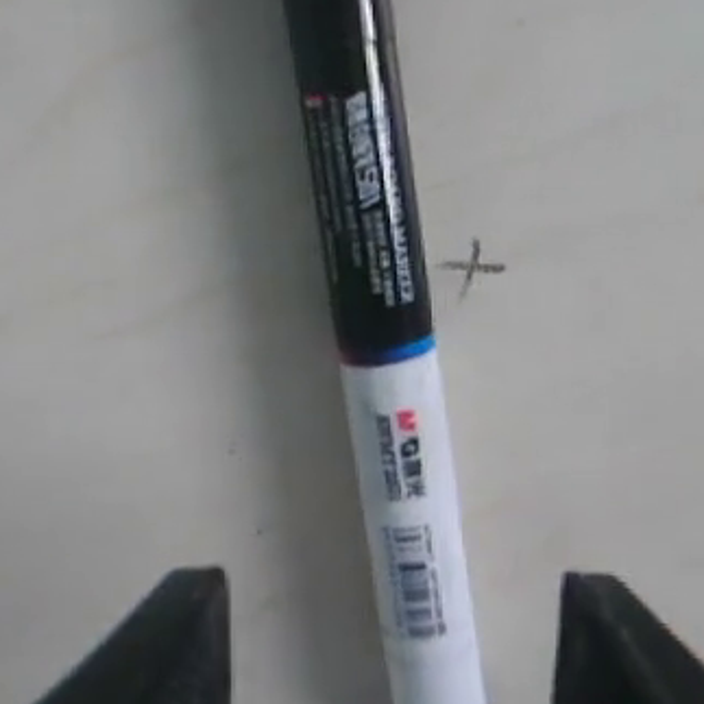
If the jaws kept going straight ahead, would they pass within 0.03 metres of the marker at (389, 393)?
Yes
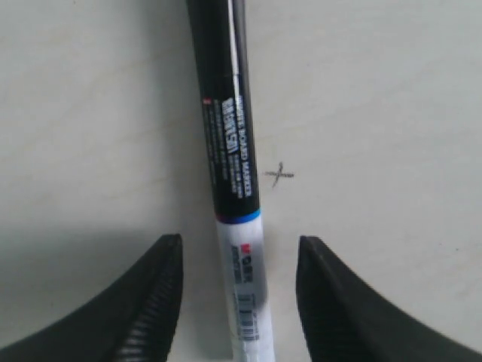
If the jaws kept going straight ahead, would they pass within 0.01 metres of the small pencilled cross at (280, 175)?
No
